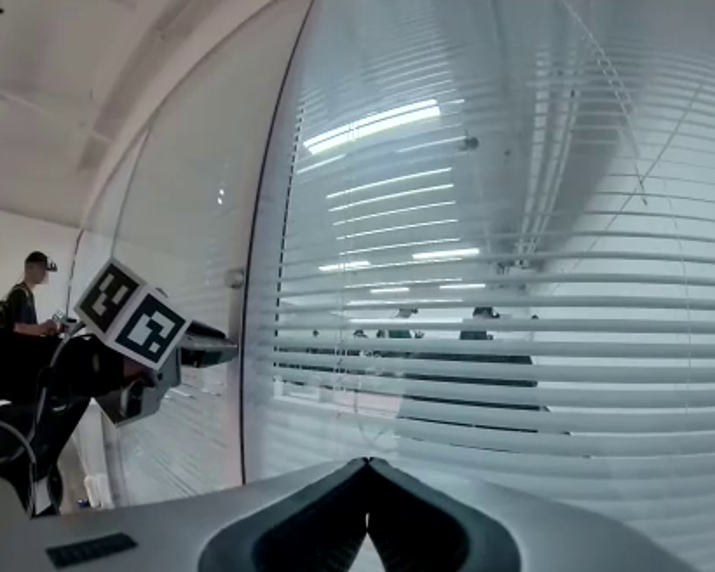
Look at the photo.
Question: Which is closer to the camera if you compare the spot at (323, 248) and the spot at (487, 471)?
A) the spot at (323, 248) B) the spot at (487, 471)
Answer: B

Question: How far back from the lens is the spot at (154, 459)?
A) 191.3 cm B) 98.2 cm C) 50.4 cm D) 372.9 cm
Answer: C

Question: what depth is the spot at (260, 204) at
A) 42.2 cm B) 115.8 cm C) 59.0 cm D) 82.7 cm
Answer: A

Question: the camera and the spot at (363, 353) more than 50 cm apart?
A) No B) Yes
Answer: A

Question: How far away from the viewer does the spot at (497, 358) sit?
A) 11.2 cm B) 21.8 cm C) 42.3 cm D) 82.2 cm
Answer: B

